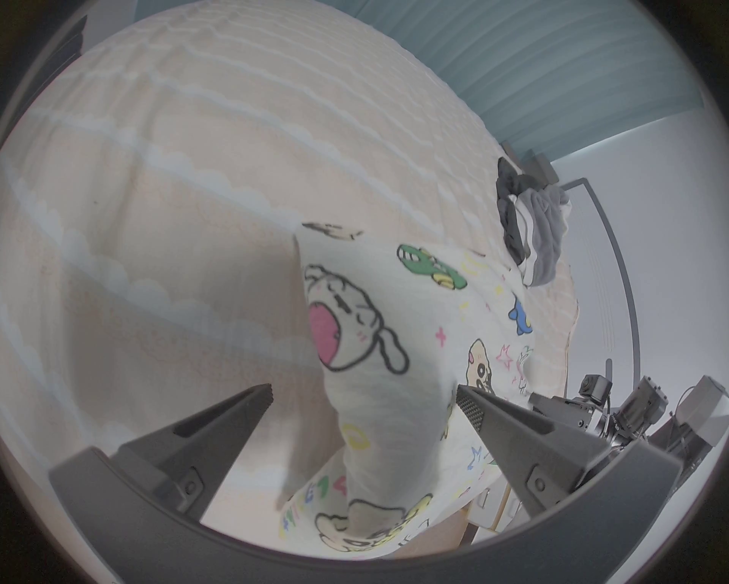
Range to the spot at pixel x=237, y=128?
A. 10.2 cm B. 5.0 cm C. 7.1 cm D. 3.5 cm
A.

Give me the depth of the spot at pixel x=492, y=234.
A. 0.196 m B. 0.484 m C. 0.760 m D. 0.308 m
D.

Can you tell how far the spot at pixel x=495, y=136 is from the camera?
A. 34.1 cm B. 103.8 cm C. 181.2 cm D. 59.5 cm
B.

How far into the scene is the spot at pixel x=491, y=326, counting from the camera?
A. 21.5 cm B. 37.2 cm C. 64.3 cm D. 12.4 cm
D.

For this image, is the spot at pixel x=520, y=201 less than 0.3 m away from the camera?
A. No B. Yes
A.

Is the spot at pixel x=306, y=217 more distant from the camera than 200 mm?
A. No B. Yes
A.

